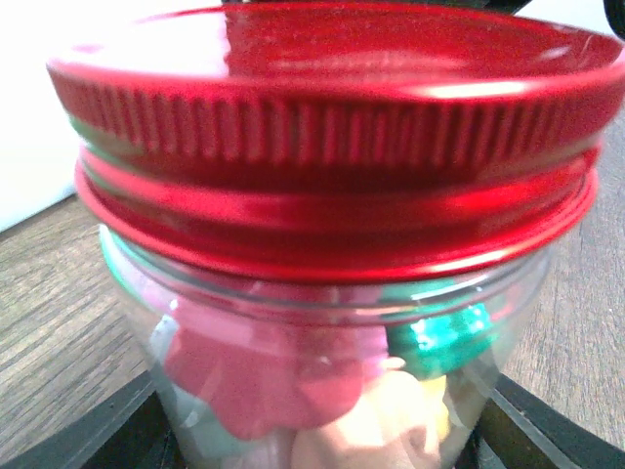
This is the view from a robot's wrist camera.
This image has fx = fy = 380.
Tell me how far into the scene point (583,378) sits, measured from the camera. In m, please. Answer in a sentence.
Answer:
Seen from the camera, point (583,378) lies at a depth of 0.140 m.
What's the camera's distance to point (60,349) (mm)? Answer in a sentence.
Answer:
Seen from the camera, point (60,349) lies at a depth of 143 mm.
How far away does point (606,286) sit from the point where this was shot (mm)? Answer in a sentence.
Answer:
Point (606,286) lies at roughly 179 mm from the camera.
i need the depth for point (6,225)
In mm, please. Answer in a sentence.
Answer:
Point (6,225) lies at roughly 199 mm from the camera.
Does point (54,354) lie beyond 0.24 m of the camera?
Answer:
Nope.
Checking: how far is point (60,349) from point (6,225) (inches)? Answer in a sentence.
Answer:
The actual distance between point (60,349) and point (6,225) is close to 3.9 in.
